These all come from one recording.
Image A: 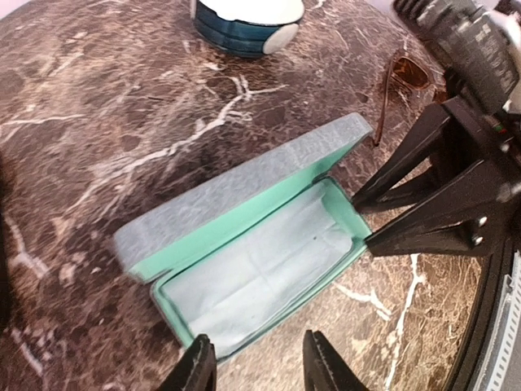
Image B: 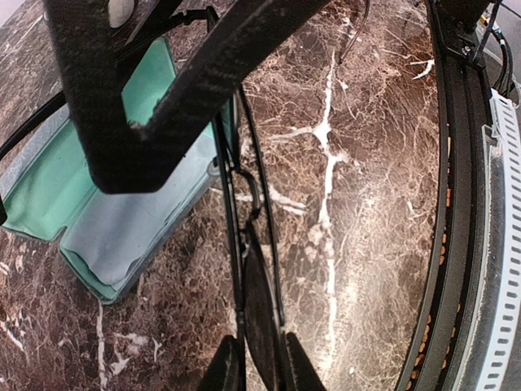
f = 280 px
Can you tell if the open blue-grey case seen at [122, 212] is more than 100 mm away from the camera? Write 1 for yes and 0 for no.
1

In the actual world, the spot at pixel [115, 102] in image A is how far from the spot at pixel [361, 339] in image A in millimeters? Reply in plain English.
The distance is about 285 mm.

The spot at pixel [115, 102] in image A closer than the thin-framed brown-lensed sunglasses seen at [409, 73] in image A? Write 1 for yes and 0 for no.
1

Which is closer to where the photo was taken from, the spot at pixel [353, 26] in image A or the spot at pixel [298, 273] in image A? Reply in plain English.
I'd say the spot at pixel [298, 273] in image A.

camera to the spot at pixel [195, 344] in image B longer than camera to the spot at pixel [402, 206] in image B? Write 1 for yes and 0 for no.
0

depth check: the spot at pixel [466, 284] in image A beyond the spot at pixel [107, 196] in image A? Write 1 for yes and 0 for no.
1

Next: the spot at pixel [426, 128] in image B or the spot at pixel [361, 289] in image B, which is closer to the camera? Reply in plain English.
Closer: the spot at pixel [361, 289] in image B

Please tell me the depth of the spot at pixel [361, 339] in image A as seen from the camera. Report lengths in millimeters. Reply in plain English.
Close to 190 mm.

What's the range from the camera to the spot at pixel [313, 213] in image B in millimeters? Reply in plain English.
Approximately 199 mm.

